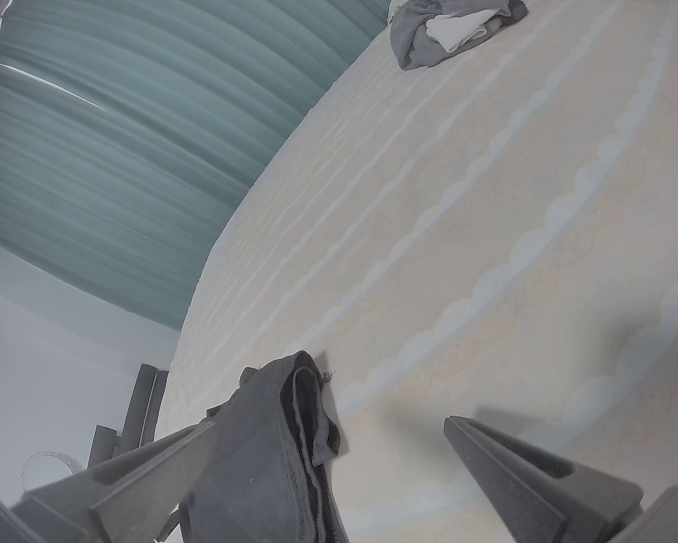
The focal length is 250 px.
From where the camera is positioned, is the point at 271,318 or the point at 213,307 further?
the point at 213,307

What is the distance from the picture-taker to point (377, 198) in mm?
250

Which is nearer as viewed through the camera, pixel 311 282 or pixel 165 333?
pixel 311 282

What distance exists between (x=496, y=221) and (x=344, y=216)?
17.3 cm

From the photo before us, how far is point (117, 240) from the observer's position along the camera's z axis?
1.504 m

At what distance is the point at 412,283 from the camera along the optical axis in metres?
0.167

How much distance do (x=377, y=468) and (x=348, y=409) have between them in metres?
0.045

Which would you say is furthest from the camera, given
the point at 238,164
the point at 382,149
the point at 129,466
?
the point at 238,164

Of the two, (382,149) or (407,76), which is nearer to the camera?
(382,149)

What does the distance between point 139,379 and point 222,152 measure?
194.1 centimetres

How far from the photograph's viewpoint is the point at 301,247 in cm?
33.5

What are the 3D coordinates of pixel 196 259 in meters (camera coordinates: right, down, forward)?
(-1.113, -0.117, 1.779)

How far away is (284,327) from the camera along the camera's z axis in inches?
10.58

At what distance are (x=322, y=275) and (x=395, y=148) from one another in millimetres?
168

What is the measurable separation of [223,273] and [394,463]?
69.7cm

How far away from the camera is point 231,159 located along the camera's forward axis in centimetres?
141.8

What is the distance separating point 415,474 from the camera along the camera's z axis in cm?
9.9

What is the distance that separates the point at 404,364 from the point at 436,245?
3.25 inches

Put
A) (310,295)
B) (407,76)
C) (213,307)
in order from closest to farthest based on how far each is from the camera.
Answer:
1. (310,295)
2. (407,76)
3. (213,307)

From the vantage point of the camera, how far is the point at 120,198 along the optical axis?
1341 millimetres

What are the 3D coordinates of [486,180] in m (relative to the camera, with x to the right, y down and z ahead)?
(0.103, -0.065, 0.157)

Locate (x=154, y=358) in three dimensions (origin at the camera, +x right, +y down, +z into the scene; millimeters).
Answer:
(-1679, 756, 1818)

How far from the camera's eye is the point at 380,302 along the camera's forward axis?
0.591ft
